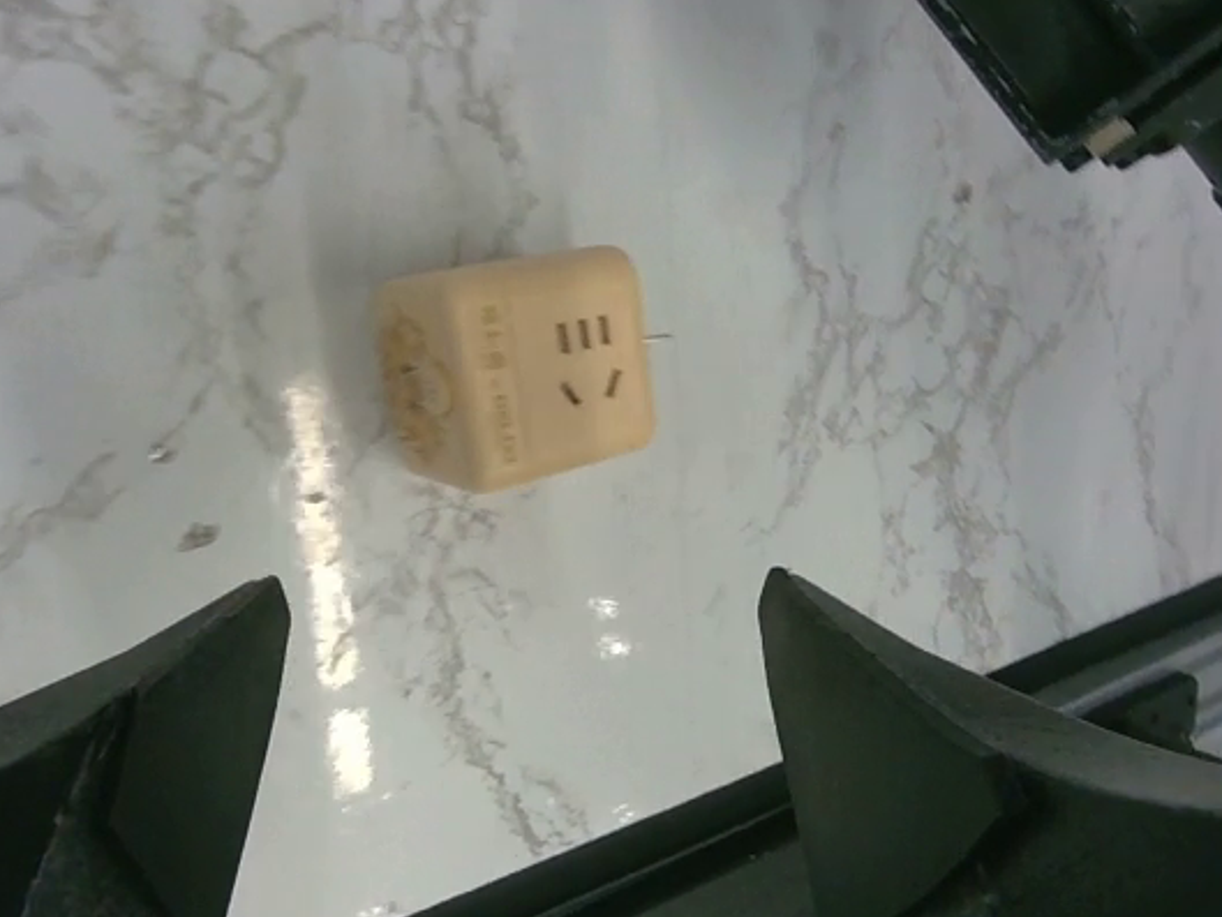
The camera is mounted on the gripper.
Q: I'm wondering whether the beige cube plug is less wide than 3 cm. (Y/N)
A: N
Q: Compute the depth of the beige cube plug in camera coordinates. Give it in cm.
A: 22.4
